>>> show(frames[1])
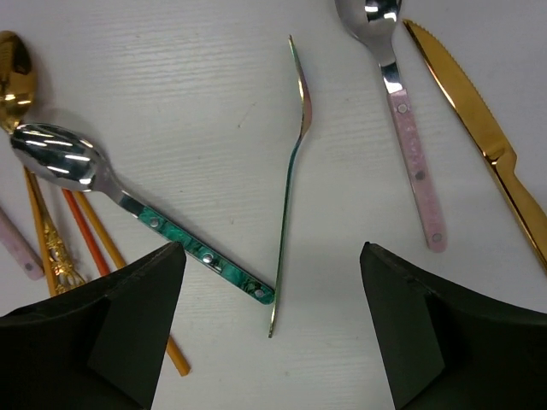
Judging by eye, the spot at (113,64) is 0.23 m from the camera.
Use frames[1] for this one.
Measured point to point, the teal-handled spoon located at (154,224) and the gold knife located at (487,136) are 0.24 m apart.
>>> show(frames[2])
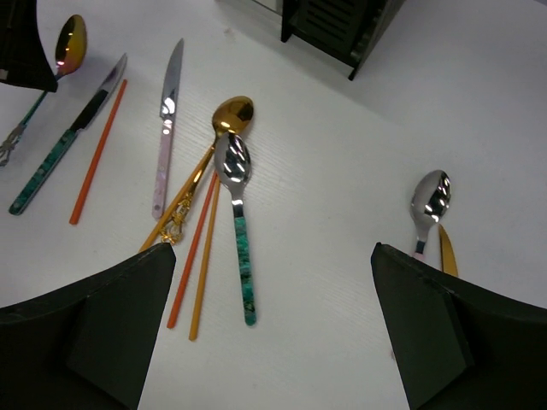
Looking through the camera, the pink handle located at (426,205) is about 0.37 m away.
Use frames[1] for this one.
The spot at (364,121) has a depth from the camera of 0.23 m.
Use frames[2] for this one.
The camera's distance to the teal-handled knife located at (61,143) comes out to 0.39 m.
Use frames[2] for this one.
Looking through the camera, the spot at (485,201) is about 0.39 m away.
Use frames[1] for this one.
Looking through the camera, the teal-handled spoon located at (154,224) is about 0.24 m away.
